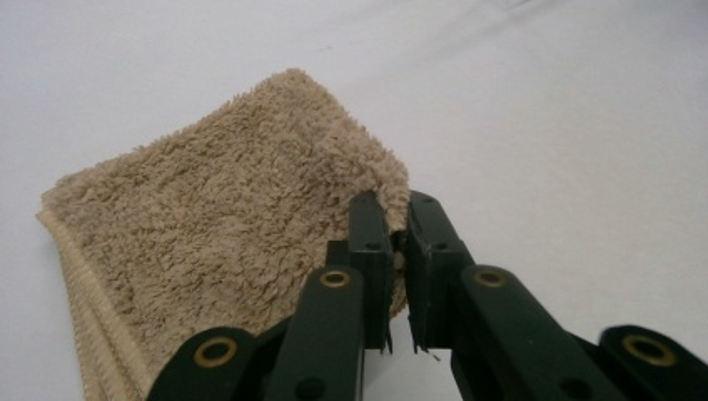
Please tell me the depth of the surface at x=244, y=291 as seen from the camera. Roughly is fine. 10 cm.
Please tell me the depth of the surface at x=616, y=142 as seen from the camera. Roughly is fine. 21 cm.
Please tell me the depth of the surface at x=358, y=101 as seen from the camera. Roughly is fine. 21 cm.
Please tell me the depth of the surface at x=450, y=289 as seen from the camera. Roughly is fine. 8 cm.
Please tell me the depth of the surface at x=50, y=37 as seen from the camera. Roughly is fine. 22 cm.
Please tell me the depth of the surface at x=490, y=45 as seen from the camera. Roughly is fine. 25 cm.
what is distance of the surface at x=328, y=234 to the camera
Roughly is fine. 10 cm.
